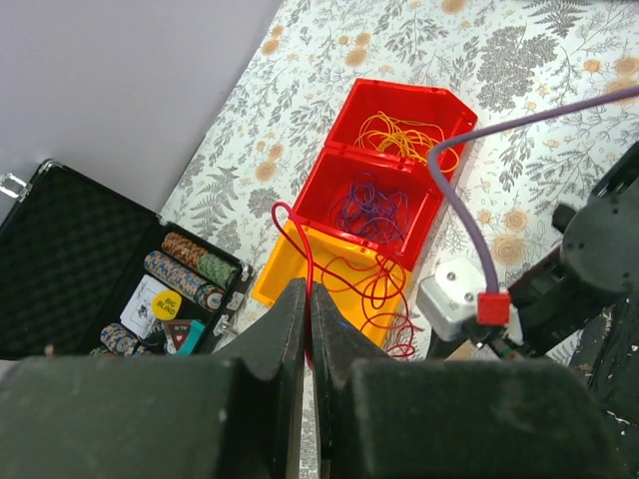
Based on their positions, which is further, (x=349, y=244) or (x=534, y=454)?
(x=349, y=244)

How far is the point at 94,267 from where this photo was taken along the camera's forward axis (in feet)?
2.127

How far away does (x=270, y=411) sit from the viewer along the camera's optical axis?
0.159ft

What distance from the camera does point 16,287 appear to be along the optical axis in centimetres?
56.8

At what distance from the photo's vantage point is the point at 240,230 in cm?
67.8

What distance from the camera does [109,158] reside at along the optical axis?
0.643m

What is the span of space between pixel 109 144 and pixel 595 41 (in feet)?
2.445

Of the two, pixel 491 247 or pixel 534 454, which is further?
pixel 491 247

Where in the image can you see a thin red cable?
(372, 286)

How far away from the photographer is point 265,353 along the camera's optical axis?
8.0 centimetres

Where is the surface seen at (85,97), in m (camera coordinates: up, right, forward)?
(0.218, -0.338, 0.579)

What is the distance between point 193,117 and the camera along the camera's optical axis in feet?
2.465

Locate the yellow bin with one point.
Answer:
(300, 264)

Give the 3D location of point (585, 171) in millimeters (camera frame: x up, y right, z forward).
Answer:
(92, 351, 496)

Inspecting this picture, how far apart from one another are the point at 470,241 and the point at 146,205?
1.874 ft

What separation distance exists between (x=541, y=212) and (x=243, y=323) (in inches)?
17.81

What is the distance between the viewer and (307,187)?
21.90 inches

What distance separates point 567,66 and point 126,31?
65.3cm
